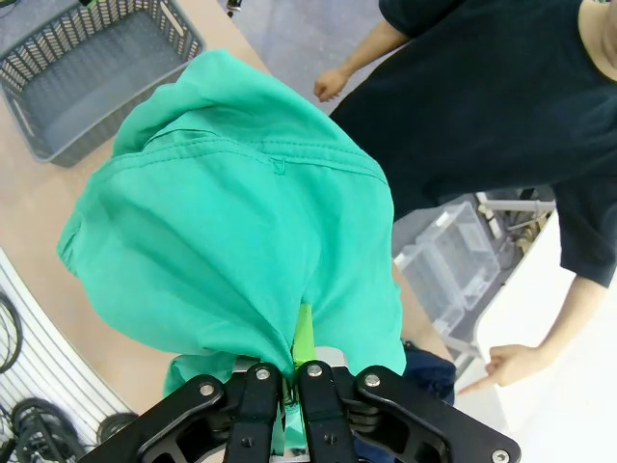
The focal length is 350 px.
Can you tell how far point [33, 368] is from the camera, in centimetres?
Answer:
56.9
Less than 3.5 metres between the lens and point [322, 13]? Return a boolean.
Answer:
true
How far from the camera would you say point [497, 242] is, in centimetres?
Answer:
207.9
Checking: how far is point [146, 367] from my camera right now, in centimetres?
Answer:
54.9
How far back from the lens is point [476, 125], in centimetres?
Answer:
51.3
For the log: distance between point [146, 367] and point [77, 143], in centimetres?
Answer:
39.1
